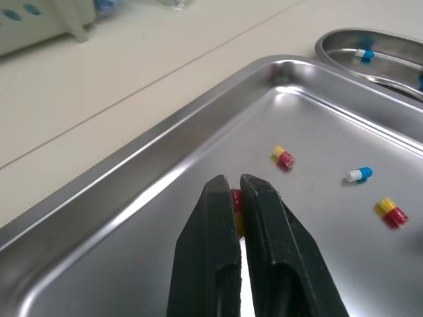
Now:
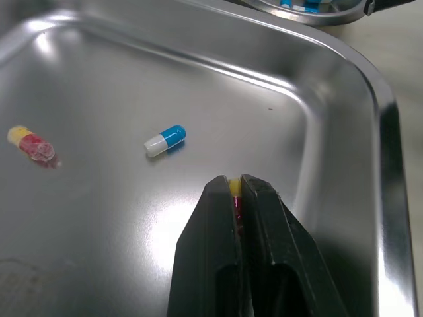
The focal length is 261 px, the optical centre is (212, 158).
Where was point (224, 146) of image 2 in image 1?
[396, 187]
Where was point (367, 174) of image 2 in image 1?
out of view
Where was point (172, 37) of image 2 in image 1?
[360, 112]
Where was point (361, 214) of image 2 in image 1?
out of view
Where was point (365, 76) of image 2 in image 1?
out of view
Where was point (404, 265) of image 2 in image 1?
out of view
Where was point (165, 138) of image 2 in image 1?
[361, 172]
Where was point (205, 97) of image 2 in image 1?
[381, 154]
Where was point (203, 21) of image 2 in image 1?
[388, 107]
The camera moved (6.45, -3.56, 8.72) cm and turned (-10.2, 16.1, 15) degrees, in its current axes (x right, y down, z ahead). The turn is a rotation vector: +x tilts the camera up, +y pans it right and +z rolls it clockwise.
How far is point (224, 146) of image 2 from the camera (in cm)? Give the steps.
Match in image 1: (396, 187)
Lens distortion: small
With the camera's turn undone = (396, 187) rotated by (10.2, -16.1, -15) degrees = (299, 106)
Disparity in x = 299 − 224 = 75 px
Pixels from centre = 299 − 212 = 87 px
Depth = (focal length × move right − pixels from centre × move ahead) / disparity = (261 × 6.45 − 87 × 8.72) / 75 = (1683.45 − 758.64) / 75 = 924.81 / 75 = 12.3 cm
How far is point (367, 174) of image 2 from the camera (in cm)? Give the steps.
Match in image 1: out of view, so can't triangulate
Depth by eye ≈ 9.2 cm
